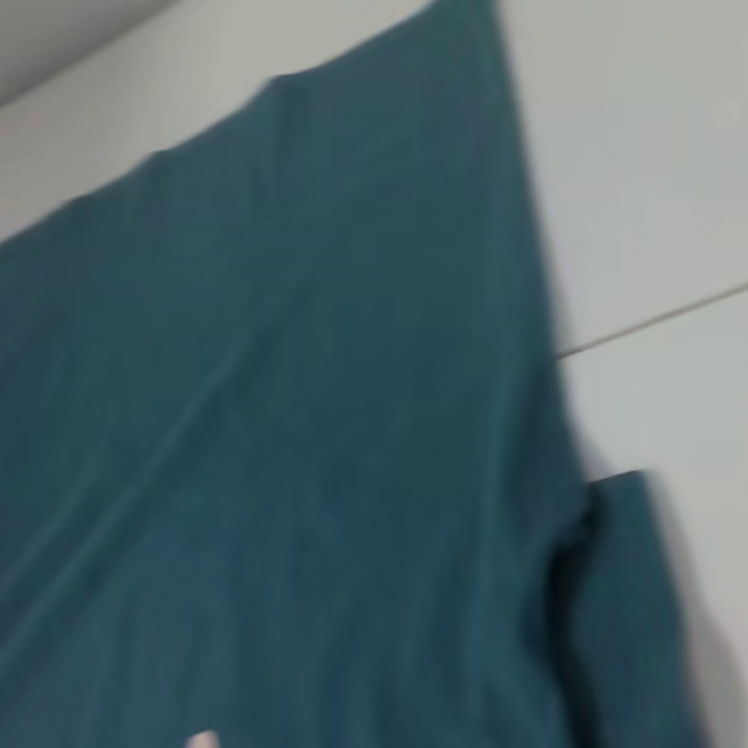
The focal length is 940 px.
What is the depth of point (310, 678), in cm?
37.6
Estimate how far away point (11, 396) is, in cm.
61.2
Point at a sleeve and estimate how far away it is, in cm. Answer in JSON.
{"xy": [617, 647], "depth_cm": 32.2}
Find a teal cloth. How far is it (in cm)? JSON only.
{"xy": [212, 458], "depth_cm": 48.1}
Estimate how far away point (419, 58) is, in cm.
60.1
